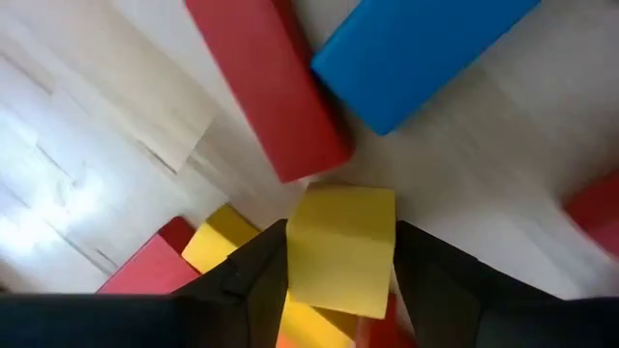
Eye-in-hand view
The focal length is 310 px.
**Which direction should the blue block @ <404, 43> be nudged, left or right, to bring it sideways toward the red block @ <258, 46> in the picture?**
left

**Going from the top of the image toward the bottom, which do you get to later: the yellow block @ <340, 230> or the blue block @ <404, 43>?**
the yellow block

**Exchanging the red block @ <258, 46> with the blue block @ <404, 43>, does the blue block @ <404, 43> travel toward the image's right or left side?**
left

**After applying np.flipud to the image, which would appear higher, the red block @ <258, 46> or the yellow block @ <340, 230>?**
the yellow block

